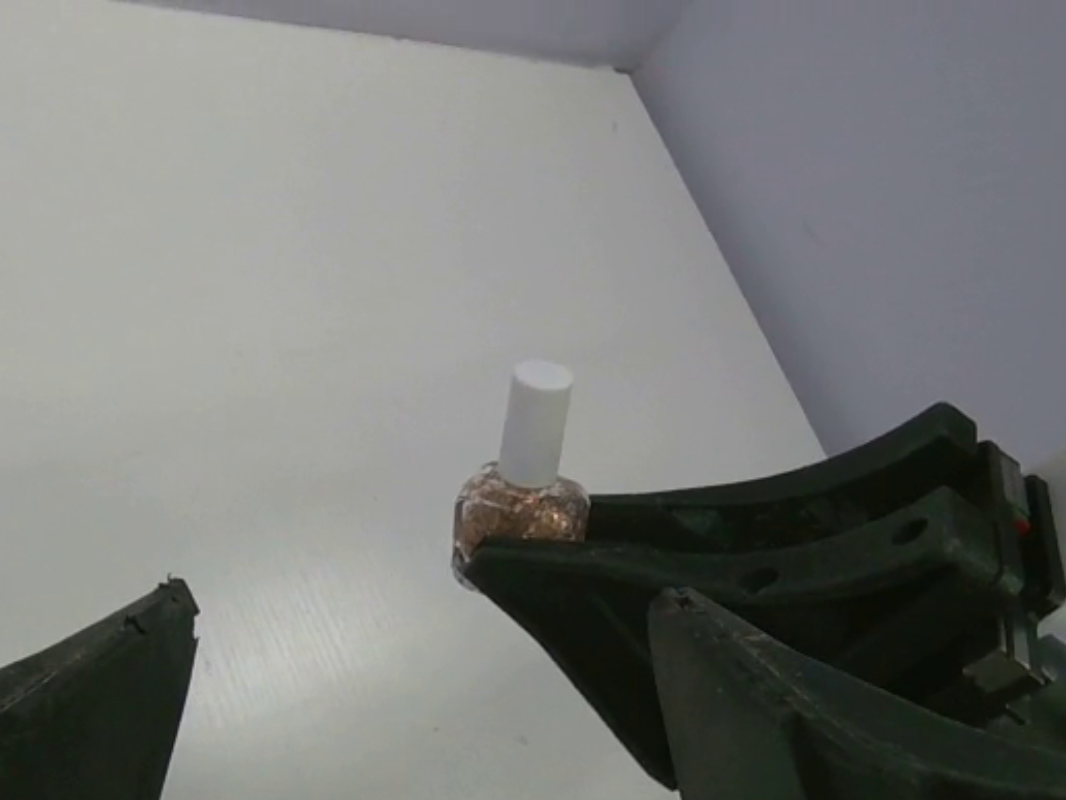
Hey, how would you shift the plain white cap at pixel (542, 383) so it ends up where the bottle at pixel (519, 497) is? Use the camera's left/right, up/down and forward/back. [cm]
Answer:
0.5 centimeters left, 2.8 centimeters down and 1.5 centimeters forward
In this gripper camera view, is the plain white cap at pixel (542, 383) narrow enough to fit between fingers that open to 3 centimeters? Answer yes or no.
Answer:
yes
